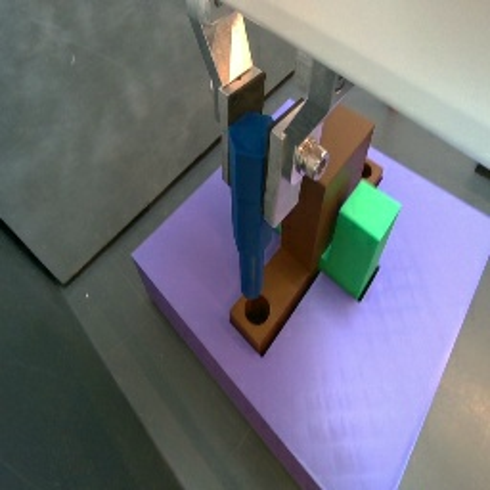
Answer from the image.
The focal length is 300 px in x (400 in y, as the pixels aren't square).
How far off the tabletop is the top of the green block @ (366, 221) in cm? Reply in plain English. The top of the green block @ (366, 221) is 10.8 cm above the tabletop.
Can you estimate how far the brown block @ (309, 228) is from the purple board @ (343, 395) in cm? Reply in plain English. The direct distance between the purple board @ (343, 395) and the brown block @ (309, 228) works out to 8.7 cm.
